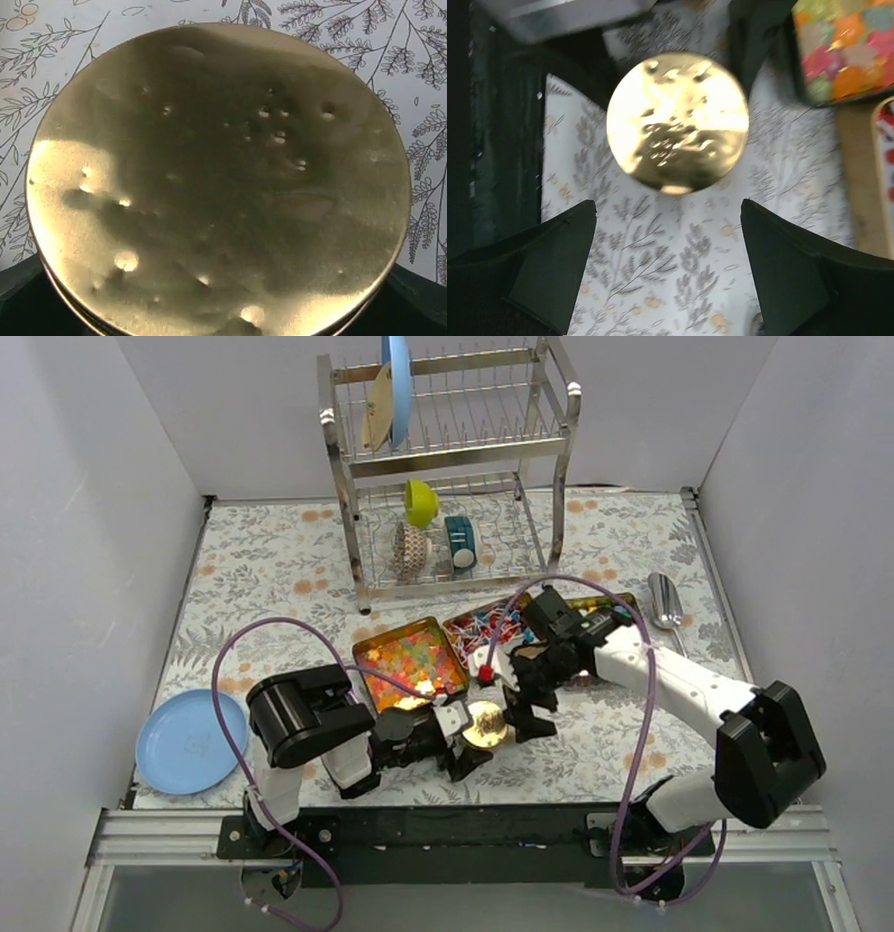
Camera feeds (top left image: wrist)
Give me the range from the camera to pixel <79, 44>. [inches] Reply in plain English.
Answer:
Pixel <79, 44> is at a depth of 7.9 in.
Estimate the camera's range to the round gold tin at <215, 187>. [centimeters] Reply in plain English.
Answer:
The round gold tin at <215, 187> is at a depth of 8.9 cm.
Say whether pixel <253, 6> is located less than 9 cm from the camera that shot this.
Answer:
No
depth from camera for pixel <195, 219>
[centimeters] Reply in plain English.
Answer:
Along the camera's viewing axis, pixel <195, 219> is 8.6 cm out.
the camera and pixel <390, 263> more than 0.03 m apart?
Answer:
Yes
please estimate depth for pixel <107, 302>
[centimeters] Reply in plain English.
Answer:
The camera is separated from pixel <107, 302> by 7.8 cm.
